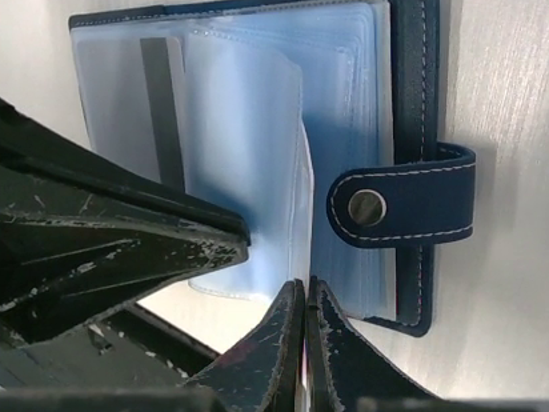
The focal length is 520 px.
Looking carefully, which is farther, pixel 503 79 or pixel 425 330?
pixel 425 330

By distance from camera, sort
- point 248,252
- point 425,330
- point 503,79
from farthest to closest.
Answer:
1. point 248,252
2. point 425,330
3. point 503,79

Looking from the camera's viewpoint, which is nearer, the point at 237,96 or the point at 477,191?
the point at 477,191

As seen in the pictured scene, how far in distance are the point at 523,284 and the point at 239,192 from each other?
0.10 metres

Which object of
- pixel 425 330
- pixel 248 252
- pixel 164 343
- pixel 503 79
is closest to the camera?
pixel 503 79

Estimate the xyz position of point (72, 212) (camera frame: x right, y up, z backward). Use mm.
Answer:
(-56, -2, -151)

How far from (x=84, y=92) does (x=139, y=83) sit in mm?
38

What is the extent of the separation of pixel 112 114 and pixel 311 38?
10.1 cm

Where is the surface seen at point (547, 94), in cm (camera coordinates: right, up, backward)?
(6.6, 2.7, -12.2)

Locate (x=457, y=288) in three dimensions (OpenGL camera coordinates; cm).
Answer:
(5.4, -2.4, -15.0)

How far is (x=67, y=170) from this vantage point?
0.519 ft

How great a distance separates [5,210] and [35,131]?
0.03 m

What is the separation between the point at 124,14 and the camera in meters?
0.20

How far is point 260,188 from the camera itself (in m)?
0.18

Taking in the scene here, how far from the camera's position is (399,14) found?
0.442 feet

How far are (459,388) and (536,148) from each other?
0.08 meters

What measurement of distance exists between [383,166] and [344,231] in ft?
0.07

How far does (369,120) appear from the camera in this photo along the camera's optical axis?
143 mm

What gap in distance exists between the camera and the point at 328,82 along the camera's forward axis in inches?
5.80

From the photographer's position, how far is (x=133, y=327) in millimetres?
269

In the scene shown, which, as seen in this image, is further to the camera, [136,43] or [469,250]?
[136,43]

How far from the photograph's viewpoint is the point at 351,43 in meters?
0.14

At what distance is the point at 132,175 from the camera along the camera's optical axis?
0.17 metres
